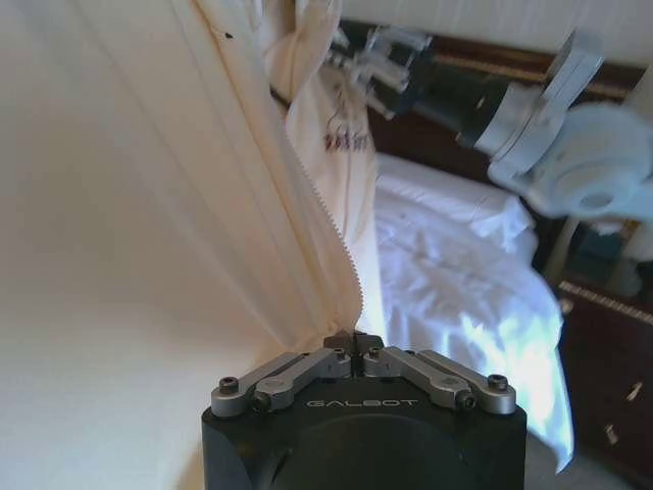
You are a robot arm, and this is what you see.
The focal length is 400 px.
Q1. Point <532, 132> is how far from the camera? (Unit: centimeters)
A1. 34.2

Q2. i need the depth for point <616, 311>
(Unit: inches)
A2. 56.0

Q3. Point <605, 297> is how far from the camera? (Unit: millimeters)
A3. 1432

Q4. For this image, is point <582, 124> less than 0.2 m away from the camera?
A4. No.

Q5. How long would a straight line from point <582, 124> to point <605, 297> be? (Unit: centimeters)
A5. 137.3

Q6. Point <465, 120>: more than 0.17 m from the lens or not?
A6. Yes.

